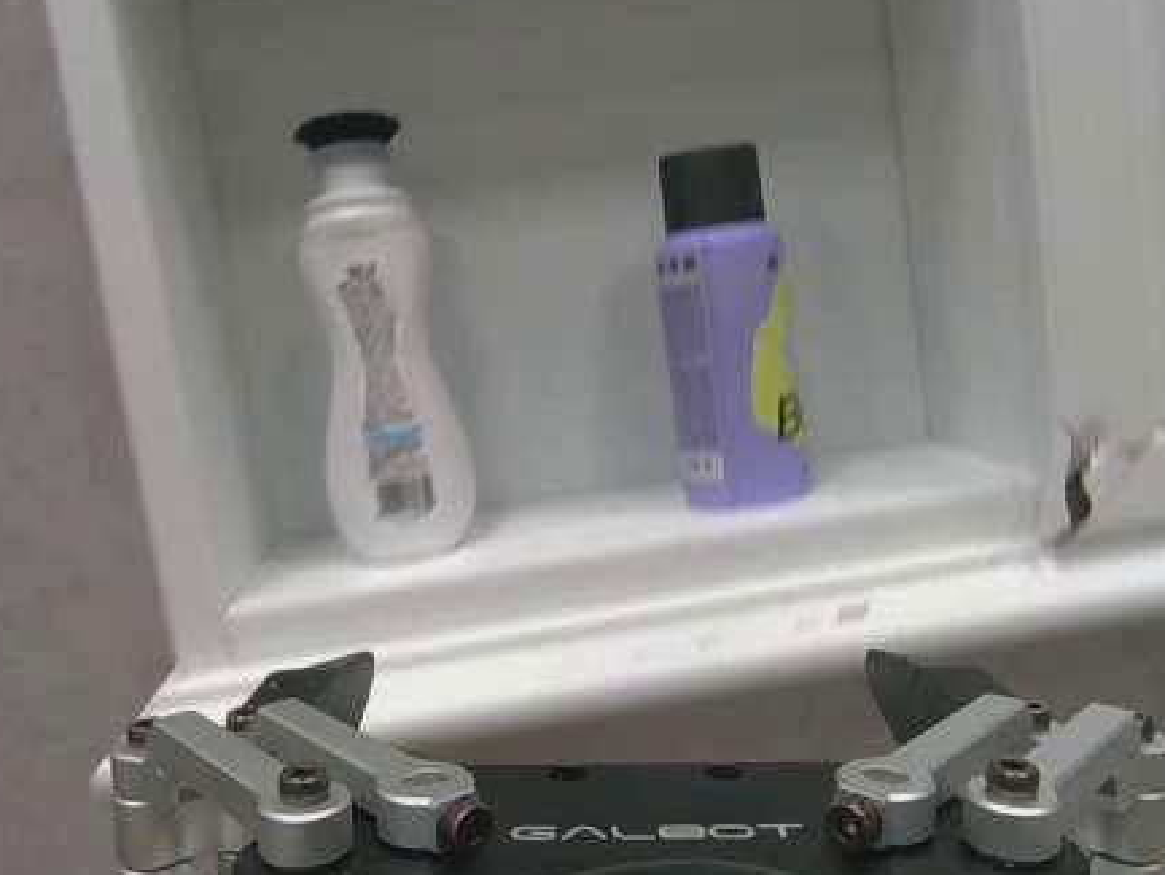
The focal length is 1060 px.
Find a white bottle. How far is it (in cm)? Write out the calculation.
Pixel: (375, 348)
Endpoints: (358, 113), (410, 557)
Apparent span = √((410 - 358)² + (557 - 113)²) = 447 px
True span ≈ 14.5 cm
Depth = focal length × true span / apparent span = 1060 × 14.5 / 447 = 34.4 cm
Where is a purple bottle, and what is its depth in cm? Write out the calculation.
Pixel: (727, 332)
Endpoints: (703, 148), (750, 503)
Apparent span = √((750 - 703)² + (503 - 148)²) = 358 px
True span ≈ 11.7 cm
Depth = focal length × true span / apparent span = 1060 × 11.7 / 358 = 34.6 cm
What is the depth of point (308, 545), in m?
0.38
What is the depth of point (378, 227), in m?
0.34
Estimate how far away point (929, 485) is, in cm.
34.1
